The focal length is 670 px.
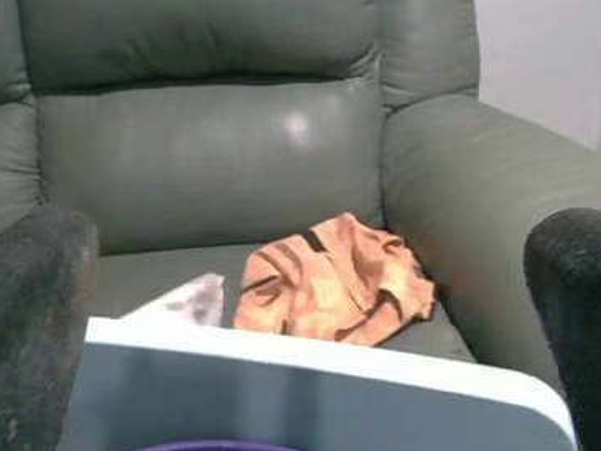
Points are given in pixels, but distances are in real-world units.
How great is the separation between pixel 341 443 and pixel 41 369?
34.6 cm

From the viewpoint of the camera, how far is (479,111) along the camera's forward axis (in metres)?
0.976

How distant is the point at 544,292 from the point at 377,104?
3.096ft

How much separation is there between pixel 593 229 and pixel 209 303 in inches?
30.19

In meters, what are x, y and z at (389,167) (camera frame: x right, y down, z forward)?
(0.127, -0.086, 0.989)

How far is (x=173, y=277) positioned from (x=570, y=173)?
511 millimetres

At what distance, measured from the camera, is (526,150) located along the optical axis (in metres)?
0.848

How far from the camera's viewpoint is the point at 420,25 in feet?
3.342

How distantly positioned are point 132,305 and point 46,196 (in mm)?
261

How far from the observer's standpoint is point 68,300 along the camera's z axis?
86 millimetres

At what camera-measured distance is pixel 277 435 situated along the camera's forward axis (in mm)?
408

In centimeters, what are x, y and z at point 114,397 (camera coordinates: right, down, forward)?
(-11.9, 10.9, 42.6)

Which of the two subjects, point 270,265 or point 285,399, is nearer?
point 285,399

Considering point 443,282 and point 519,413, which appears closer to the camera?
point 519,413

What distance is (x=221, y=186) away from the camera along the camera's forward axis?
3.133ft

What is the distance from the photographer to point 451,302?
0.786 meters

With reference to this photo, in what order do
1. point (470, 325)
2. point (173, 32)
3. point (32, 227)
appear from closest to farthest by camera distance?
point (32, 227) < point (470, 325) < point (173, 32)

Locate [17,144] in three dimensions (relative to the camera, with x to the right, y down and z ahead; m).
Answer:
(-0.429, -0.123, 0.987)

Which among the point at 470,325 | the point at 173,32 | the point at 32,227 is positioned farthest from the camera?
the point at 173,32

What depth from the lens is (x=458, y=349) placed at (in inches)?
28.71

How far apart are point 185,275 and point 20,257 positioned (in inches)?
32.59

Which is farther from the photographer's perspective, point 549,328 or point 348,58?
point 348,58

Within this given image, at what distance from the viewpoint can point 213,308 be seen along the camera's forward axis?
83.5cm
